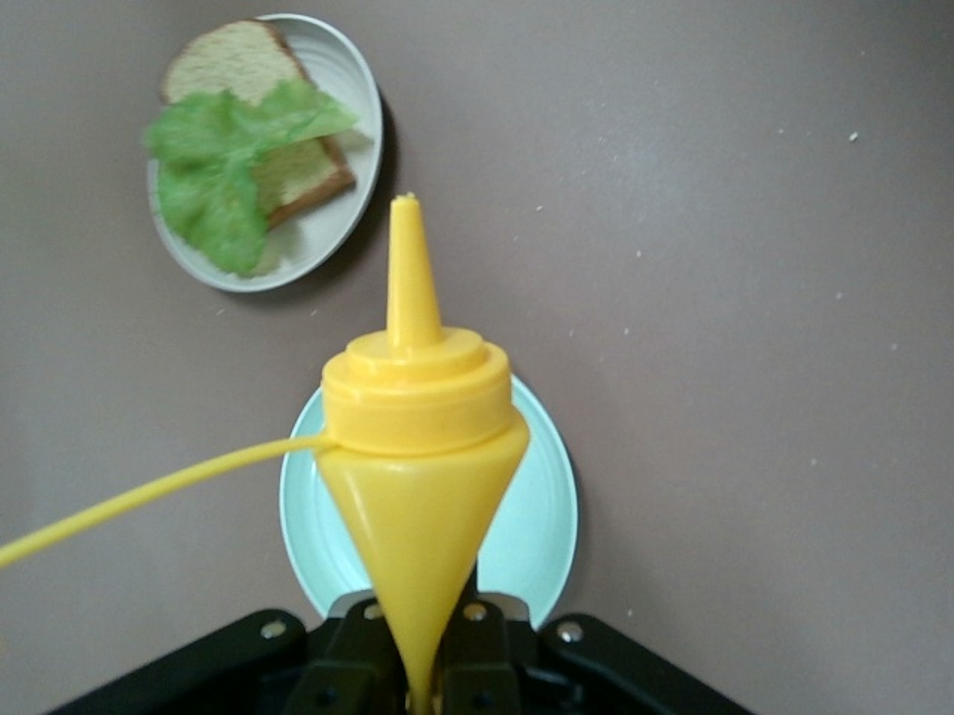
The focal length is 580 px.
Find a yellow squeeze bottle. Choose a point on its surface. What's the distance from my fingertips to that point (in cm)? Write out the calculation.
Where the fingertips would meet: at (442, 570), depth ≈ 16.4 cm
Yellow squeeze bottle: at (425, 425), depth ≈ 10.6 cm
Ahead = object depth − fingertip depth = 10.6 − 16.4 = -5.8 cm
Right of the fingertips ≈ 0.1 cm
Down from the fingertips ≈ -4.8 cm
Straight-line distance = √(ahead² + right² + down²) = √((-5.8)² + 0.1² + (-4.8)²) = 7.5 cm
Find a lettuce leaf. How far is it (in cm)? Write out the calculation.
Position in the image: (206, 140)
Edges: (177, 232), (280, 83)
Size in the image = √((280 − 177)² + (232 − 83)²) = 181 px
Physical size ≈ 13.4 cm
Depth = focal length × physical size ÷ size in the image = 580 × 13.4 ÷ 181 = 42.9 cm
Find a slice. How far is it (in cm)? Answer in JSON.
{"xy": [243, 58], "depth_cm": 40.3}
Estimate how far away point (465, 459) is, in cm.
10.8
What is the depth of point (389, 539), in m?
0.108
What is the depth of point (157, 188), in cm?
42.7
